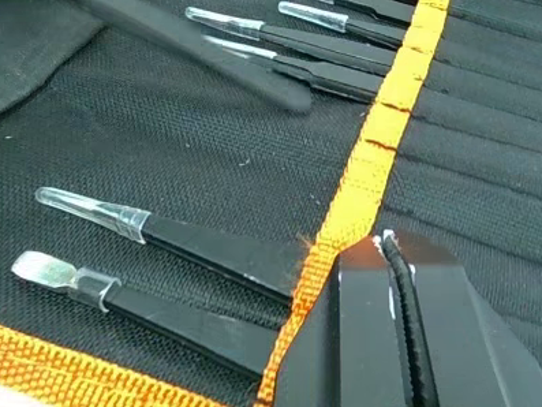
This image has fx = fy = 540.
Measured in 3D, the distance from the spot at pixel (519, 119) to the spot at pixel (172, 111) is 0.09 m.
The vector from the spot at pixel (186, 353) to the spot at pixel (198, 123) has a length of 0.06 m.
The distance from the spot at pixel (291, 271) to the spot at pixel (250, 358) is 0.02 m.
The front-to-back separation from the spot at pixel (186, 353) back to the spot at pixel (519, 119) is 0.04 m.
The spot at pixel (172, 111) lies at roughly 0.15 m from the camera.
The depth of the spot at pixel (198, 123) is 0.14 m.
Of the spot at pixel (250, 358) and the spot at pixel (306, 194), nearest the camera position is the spot at pixel (250, 358).
